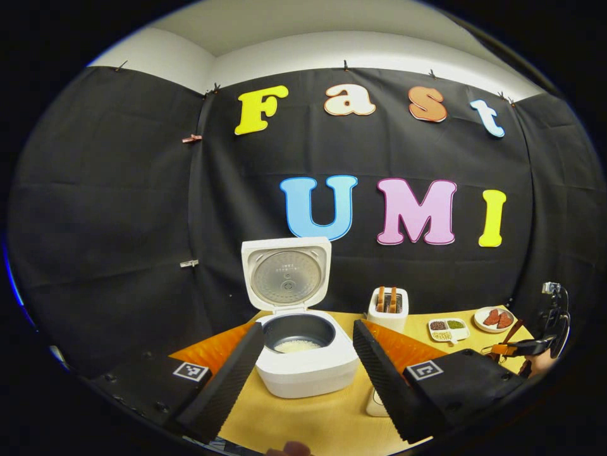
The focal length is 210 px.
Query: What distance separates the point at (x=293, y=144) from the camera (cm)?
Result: 84.6 centimetres from the camera.
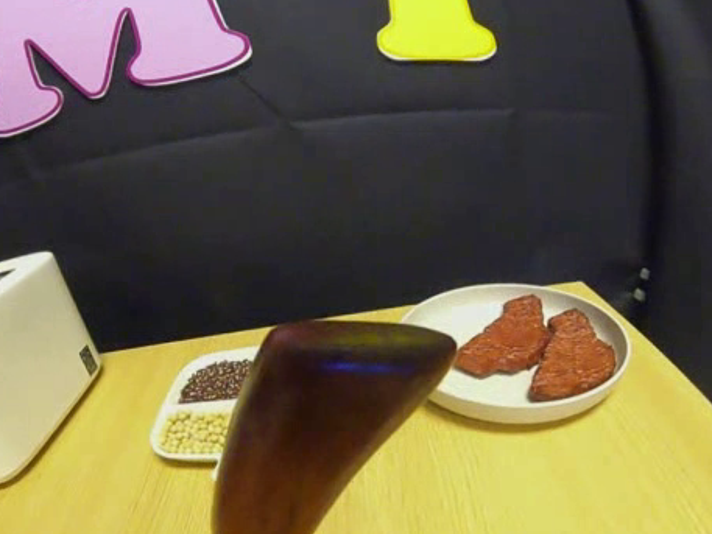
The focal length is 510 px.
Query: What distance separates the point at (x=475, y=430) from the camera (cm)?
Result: 33.1 centimetres from the camera.
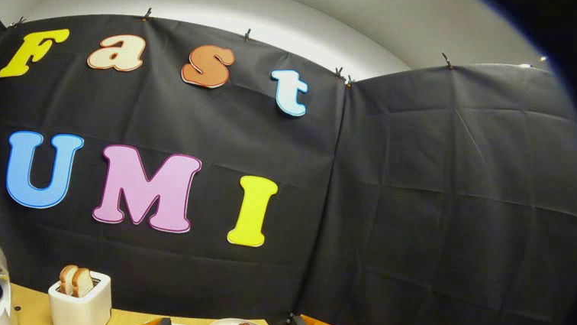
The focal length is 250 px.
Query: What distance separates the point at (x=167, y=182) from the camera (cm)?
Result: 78.8 centimetres from the camera.
